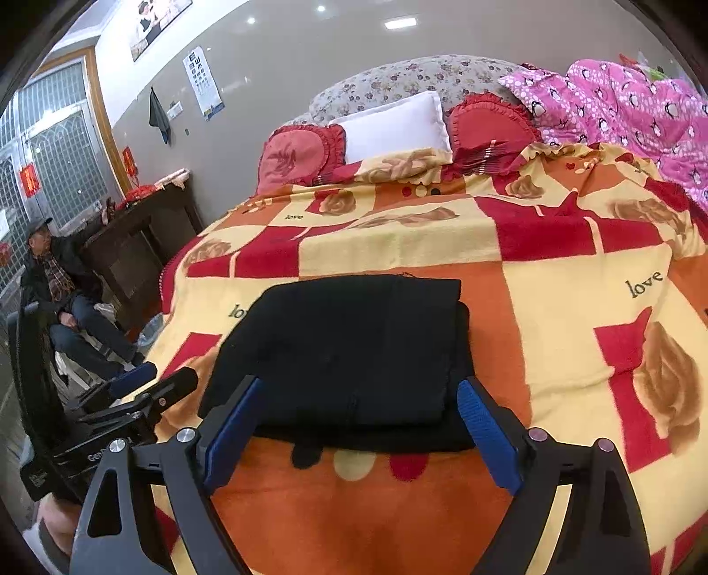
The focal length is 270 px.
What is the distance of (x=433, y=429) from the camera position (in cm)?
14.6

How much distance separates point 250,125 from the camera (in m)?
1.15

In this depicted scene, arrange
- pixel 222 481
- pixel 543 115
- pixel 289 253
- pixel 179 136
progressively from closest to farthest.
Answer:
1. pixel 222 481
2. pixel 289 253
3. pixel 543 115
4. pixel 179 136

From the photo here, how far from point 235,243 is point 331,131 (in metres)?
0.49

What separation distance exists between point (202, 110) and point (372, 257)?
1692 mm

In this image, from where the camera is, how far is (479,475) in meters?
0.14

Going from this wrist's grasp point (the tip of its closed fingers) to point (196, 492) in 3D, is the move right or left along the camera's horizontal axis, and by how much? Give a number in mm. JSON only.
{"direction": "left", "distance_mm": 42}

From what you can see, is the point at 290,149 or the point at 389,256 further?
the point at 290,149

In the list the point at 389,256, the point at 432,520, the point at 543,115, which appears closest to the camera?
the point at 432,520

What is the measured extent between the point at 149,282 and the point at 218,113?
1.59 metres

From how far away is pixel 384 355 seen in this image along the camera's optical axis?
18.0 cm

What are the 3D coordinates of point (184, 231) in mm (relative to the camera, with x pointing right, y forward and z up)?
(-1340, 1736, 552)

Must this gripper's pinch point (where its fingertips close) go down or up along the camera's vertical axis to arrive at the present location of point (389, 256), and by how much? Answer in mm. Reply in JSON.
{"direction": "up", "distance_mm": 89}

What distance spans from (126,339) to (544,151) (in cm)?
192.9

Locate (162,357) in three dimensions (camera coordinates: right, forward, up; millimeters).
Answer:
(-297, 328, -81)

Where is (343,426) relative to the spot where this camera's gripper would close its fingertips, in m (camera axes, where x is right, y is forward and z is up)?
(-0.011, 0.028, -0.040)

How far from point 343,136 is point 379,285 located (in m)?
0.74

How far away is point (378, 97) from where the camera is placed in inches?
29.04

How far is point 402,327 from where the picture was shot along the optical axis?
7.43 inches

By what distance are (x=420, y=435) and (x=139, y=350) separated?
143.0 cm

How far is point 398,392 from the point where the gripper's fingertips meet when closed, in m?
0.04

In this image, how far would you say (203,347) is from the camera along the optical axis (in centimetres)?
31.7

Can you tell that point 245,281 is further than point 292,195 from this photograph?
No

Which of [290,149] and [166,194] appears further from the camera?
[166,194]

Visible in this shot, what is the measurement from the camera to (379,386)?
0.17 meters

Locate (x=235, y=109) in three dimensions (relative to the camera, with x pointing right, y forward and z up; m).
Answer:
(-0.682, 1.105, 1.069)

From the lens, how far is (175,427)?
0.22 metres
